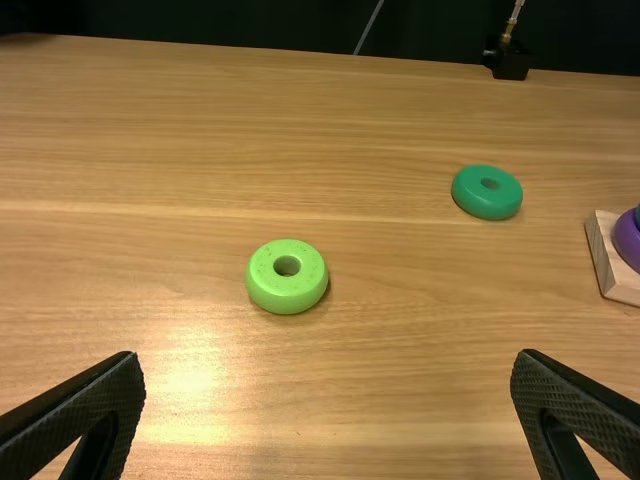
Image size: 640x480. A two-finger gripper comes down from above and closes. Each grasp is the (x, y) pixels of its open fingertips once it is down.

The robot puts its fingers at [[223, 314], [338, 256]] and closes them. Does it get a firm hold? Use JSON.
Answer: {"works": true}

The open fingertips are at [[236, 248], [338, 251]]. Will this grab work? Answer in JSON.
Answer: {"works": false, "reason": "slips"}

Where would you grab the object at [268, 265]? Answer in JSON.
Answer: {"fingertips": [[230, 283], [342, 284]]}

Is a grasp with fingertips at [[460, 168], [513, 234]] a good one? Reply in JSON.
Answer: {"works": true}

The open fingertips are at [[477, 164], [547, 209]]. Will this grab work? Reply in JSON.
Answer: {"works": false, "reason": "slips"}

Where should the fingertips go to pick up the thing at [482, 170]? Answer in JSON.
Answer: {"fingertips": [[439, 181], [529, 215]]}

